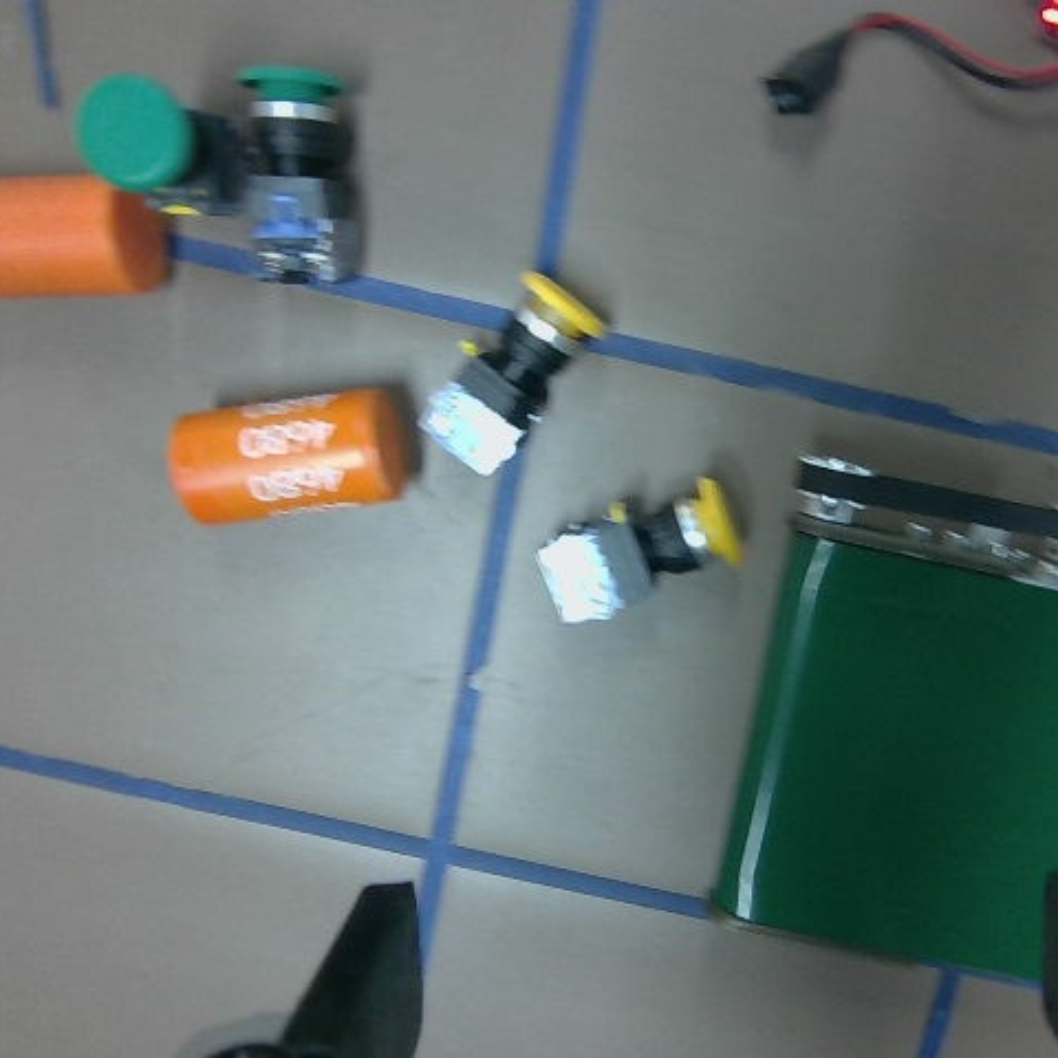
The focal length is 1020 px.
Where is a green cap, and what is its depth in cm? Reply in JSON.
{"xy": [135, 131], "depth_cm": 34.3}
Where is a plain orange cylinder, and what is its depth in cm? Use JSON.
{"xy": [16, 236], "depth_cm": 38.0}
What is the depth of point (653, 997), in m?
0.473
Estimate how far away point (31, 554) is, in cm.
44.3
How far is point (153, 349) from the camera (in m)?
0.430
